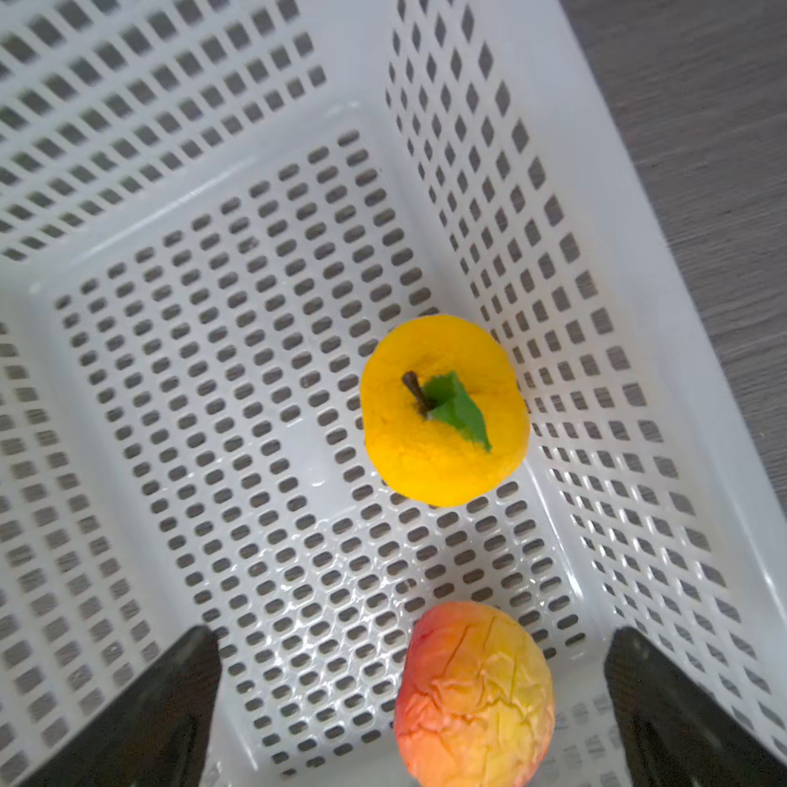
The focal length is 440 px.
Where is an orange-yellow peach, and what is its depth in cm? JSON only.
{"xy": [477, 684], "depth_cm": 16.2}
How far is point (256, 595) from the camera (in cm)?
21.8
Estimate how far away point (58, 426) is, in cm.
20.5
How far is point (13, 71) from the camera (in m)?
0.131
